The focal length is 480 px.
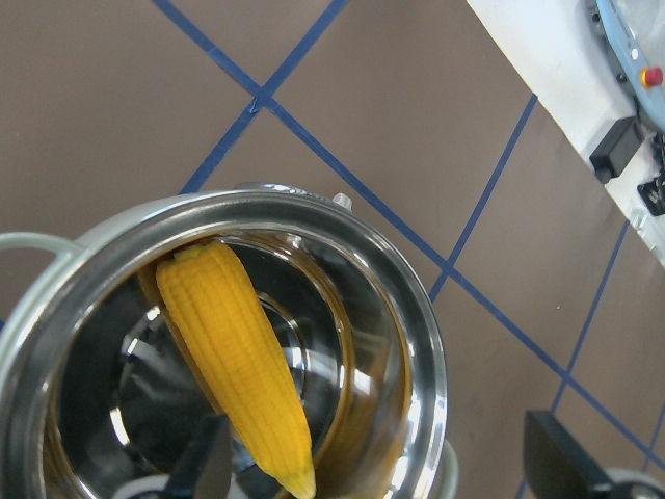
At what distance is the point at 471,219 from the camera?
1.625ft

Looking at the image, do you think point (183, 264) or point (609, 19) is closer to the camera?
point (183, 264)

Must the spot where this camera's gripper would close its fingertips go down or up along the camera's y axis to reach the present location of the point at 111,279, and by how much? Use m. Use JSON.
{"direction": "up", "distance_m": 0.045}

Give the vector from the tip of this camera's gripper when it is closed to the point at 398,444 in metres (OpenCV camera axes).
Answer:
(0.028, 0.067, 0.148)

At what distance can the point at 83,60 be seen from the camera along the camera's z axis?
316mm

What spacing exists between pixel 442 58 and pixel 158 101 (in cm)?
27.8

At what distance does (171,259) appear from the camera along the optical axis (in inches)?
10.25

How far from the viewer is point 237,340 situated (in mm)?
270

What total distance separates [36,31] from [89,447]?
260mm

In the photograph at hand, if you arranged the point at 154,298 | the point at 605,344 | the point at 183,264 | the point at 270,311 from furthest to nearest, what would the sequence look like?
the point at 605,344, the point at 270,311, the point at 154,298, the point at 183,264

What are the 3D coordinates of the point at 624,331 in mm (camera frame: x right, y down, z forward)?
(384, 110, 639)

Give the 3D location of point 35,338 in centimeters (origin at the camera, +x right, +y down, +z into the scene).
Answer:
(-12.0, 3.6, 19.2)

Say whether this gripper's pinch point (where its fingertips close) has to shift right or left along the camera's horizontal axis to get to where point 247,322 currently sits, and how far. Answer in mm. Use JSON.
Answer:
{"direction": "left", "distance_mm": 63}

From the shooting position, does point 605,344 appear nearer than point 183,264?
No

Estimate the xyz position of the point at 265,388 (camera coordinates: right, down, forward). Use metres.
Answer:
(-0.042, 0.081, 0.279)

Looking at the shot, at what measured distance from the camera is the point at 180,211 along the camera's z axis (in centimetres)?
22.0

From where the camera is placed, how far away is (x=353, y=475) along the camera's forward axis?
1.053 ft

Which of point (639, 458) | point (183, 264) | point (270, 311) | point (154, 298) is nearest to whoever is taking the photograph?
point (183, 264)

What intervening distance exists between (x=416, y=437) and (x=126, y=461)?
18.2 centimetres

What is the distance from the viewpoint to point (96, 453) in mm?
286

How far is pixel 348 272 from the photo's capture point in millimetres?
301

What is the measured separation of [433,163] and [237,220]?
0.278 metres

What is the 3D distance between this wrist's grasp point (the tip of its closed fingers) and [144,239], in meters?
0.128

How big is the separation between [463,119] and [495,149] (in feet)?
0.170

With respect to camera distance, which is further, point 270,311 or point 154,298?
point 270,311

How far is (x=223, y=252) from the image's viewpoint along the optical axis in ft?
0.900

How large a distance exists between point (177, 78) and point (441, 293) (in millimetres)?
303
